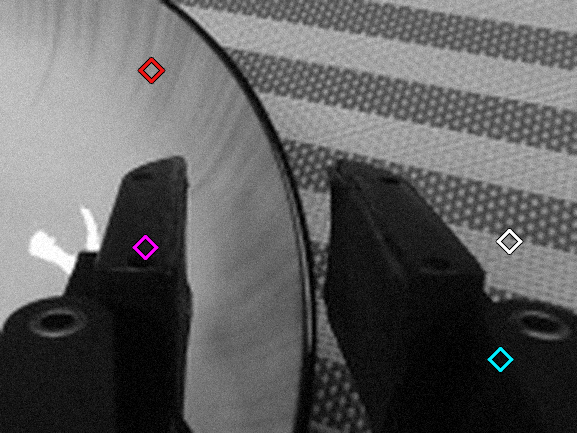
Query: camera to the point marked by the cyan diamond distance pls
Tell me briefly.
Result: 69 mm.
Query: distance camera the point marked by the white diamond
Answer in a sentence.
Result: I'd estimate 137 mm.
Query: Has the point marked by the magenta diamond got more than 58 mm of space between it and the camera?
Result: Yes.
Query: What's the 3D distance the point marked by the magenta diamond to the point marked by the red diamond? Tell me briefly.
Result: Estimated: 66 mm.
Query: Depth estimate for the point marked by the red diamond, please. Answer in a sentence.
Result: That's 132 mm.
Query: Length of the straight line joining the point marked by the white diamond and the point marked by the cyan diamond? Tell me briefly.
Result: About 72 mm, straight-line.
